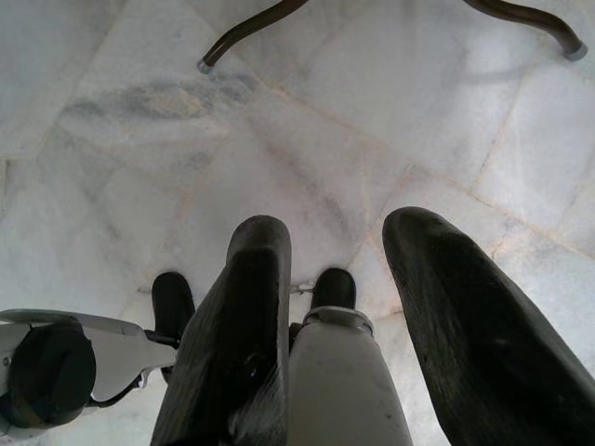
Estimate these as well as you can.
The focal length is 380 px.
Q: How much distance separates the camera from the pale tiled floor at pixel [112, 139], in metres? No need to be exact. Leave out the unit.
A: 0.70
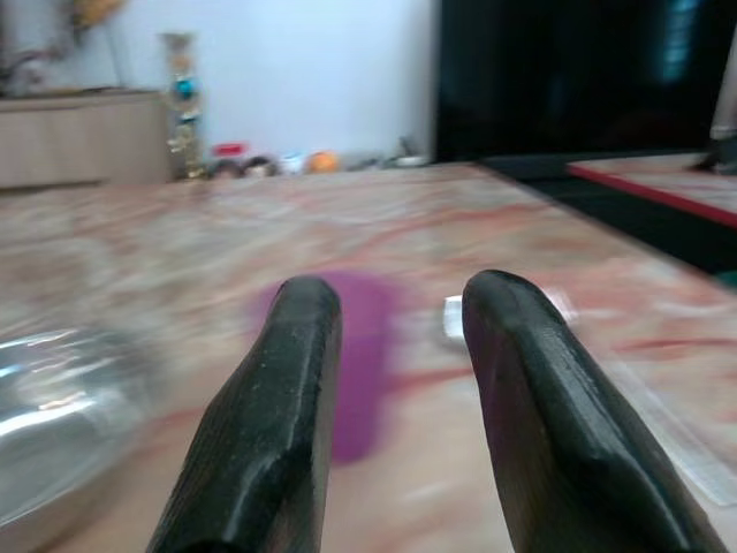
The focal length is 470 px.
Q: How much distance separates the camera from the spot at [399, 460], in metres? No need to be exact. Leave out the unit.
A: 0.24
